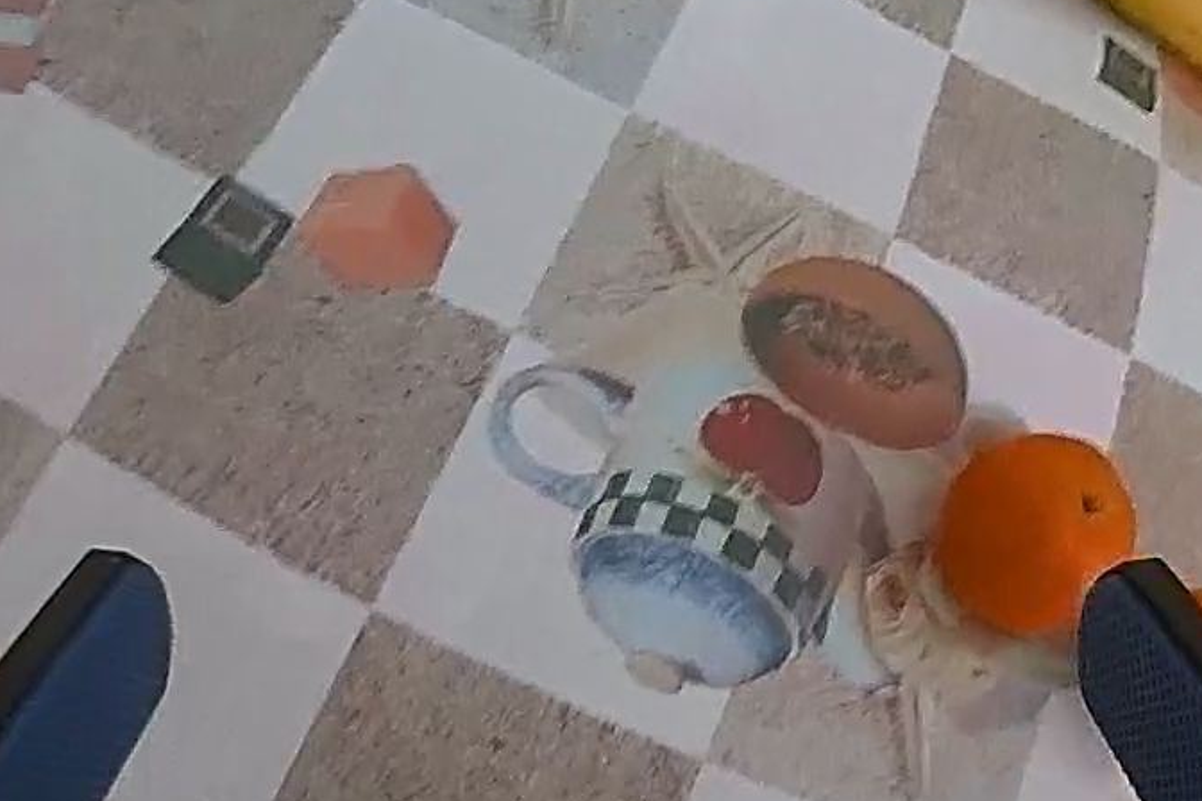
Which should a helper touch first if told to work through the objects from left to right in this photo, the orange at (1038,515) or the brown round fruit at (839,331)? the brown round fruit
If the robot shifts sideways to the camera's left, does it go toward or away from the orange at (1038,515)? away from
